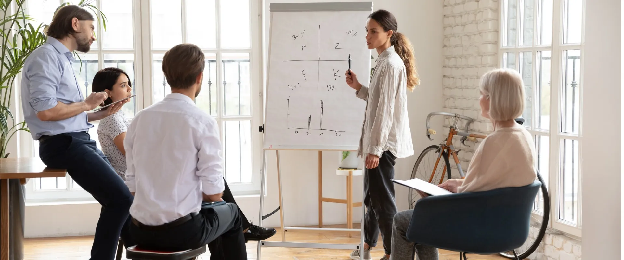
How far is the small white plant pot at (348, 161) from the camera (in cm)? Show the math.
Edges: (340, 162), (359, 162)
True span: about 14.5 cm
Span in the image = 359 - 340 = 19 px
Focal length: about 520 px
Distance from the camera = focal length * true span / span in the image = 520 * 14.5 / 19 = 396.8 cm
